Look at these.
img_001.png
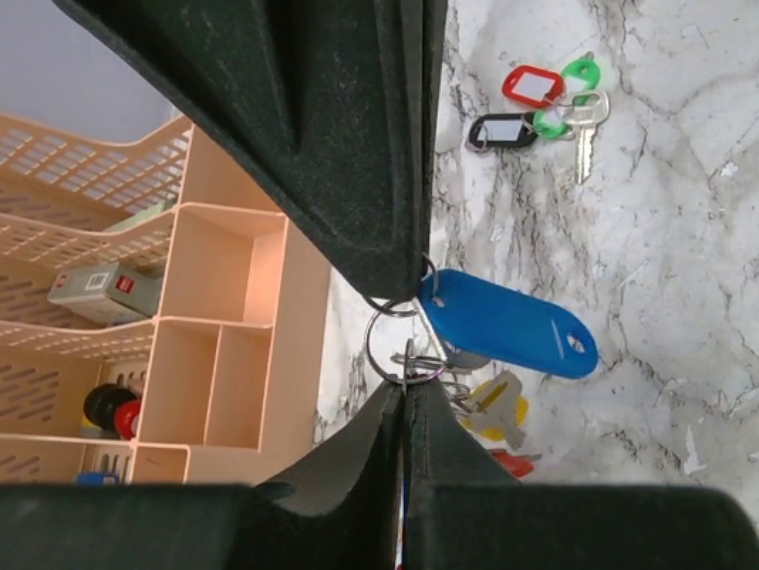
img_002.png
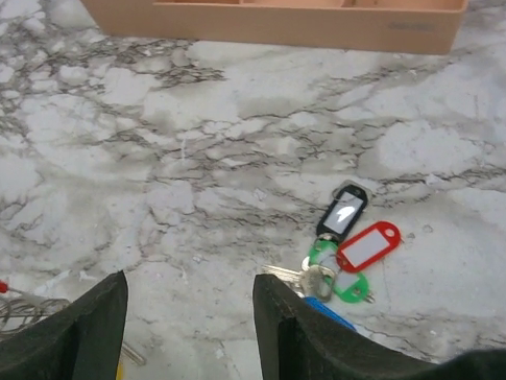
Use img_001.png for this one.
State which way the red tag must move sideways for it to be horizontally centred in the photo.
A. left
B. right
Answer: A
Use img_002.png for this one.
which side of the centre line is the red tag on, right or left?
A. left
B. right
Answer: B
